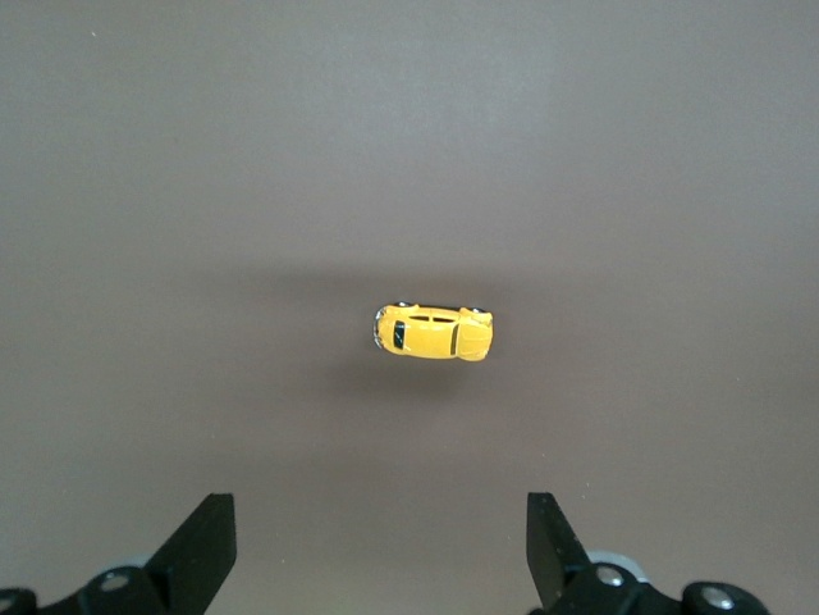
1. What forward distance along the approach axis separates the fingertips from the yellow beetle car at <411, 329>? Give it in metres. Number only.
0.279
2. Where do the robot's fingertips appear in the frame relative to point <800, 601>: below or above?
above
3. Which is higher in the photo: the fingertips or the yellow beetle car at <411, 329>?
the yellow beetle car at <411, 329>
